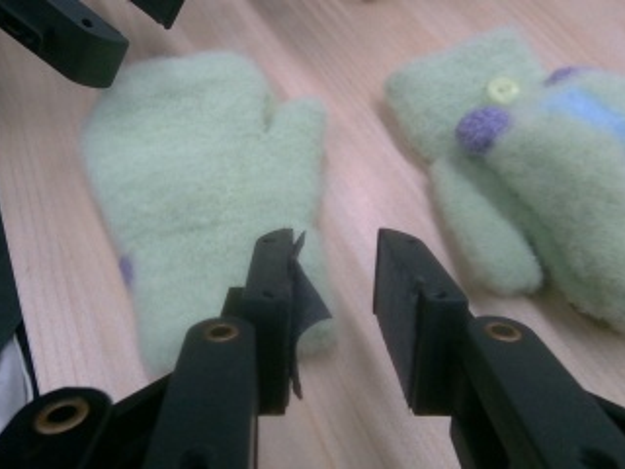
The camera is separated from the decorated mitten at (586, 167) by 12 centimeters.
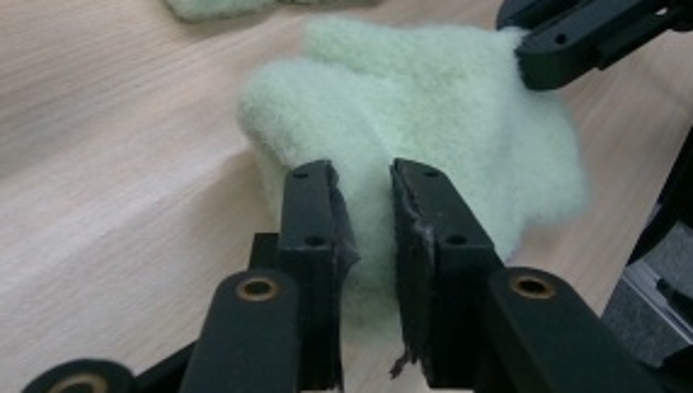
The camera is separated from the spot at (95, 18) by 14 centimeters.
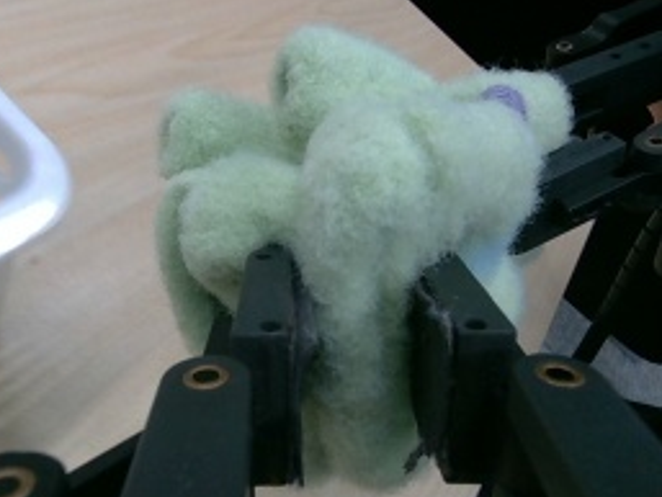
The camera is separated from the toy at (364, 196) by 7 centimeters.
